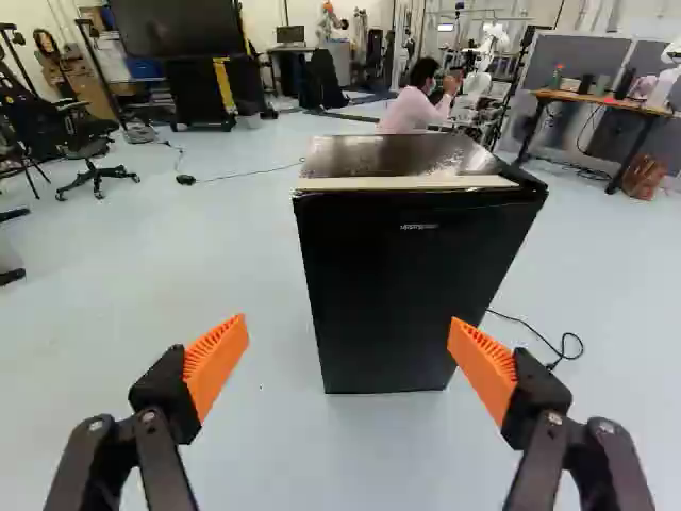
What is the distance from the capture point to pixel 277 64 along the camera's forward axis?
5654mm

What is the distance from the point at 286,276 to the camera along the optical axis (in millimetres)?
1439

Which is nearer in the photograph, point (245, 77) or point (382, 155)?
point (382, 155)

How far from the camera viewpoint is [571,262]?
1.56m

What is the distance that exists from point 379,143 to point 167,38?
393.4 cm

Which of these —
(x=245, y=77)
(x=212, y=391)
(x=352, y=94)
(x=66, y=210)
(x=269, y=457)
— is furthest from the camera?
(x=352, y=94)

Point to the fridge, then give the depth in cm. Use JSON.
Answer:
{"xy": [404, 276], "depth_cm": 57.0}

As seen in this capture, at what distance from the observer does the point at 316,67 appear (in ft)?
16.04

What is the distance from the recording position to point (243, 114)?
3997 mm

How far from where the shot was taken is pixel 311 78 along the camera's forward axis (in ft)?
16.43

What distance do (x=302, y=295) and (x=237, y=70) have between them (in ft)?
14.11

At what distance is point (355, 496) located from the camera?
72.0 centimetres

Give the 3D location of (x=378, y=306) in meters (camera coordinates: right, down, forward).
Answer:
(0.069, 0.099, 0.637)

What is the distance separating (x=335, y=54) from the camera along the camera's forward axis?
5757mm

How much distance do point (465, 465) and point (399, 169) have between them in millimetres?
897

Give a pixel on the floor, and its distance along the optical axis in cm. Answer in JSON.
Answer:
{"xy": [266, 446], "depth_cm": 81.0}

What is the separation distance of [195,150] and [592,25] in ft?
15.97

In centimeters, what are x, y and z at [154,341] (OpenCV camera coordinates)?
(-86.0, 32.6, 110.2)

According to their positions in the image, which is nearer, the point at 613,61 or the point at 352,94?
the point at 613,61
